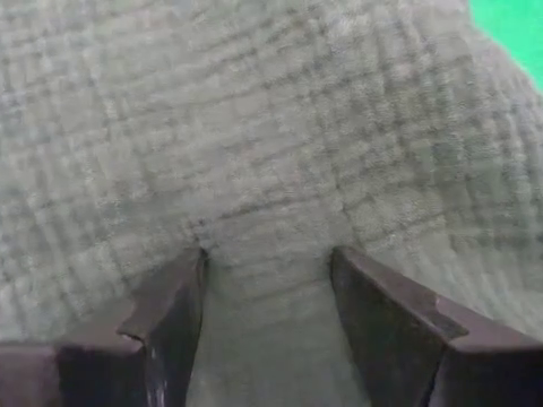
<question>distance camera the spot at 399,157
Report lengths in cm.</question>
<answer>11.0 cm</answer>
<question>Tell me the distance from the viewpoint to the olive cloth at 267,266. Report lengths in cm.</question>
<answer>10.4 cm</answer>
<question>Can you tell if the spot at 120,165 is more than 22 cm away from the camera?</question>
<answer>no</answer>
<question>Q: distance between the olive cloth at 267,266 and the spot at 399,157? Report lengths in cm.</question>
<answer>5.0 cm</answer>
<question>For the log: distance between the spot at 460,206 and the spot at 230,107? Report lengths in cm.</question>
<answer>7.4 cm</answer>
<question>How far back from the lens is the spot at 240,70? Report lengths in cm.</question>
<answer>10.8 cm</answer>
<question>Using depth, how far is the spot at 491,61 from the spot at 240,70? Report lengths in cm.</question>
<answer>6.9 cm</answer>
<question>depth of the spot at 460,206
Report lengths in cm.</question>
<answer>11.2 cm</answer>
